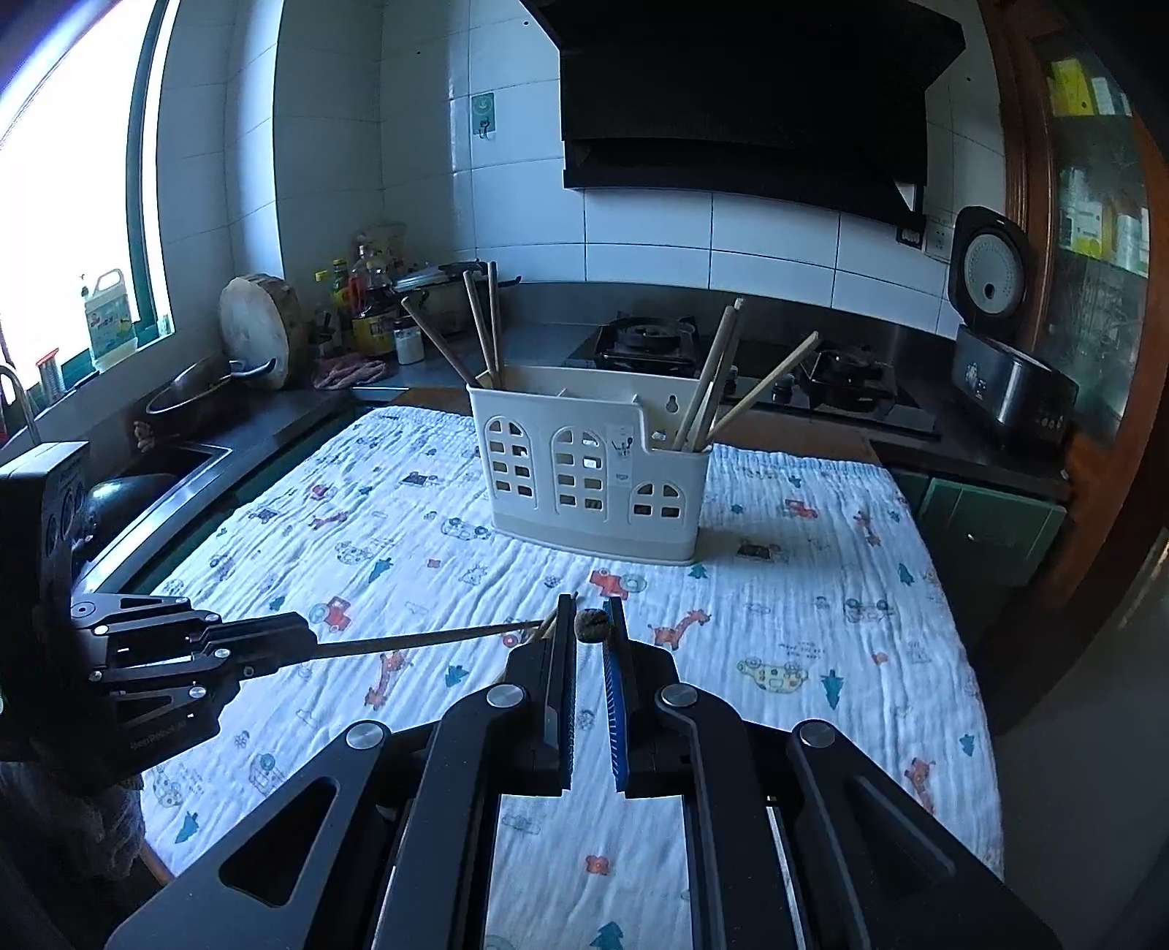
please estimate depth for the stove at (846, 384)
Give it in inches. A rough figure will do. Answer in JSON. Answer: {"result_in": 31}
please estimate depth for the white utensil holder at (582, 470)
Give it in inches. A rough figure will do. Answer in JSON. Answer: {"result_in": 14}
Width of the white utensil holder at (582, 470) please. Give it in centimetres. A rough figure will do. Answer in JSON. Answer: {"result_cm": 19}
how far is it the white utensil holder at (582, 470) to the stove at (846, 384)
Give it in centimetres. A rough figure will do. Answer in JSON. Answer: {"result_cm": 72}
